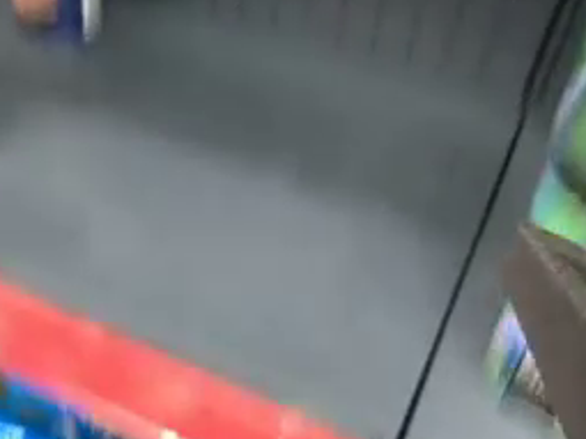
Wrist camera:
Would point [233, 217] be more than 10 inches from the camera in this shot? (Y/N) Y
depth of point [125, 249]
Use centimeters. Approximately 37.5 centimeters
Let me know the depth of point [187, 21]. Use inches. Approximately 20.6 inches
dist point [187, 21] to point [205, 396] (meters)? Approximately 0.293 meters
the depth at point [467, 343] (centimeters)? Approximately 35.9 centimeters
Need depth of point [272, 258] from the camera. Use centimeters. Approximately 38.2 centimeters
